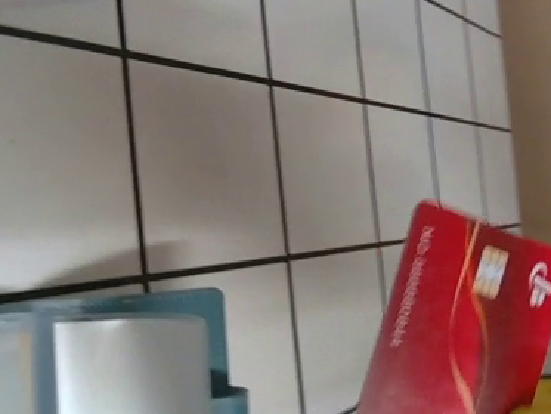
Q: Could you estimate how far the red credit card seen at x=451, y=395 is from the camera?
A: 137mm
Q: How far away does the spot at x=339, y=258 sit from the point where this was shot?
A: 368mm
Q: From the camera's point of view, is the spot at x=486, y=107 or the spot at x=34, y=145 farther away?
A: the spot at x=486, y=107
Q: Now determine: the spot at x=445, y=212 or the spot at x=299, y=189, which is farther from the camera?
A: the spot at x=299, y=189
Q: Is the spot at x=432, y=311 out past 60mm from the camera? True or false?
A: true
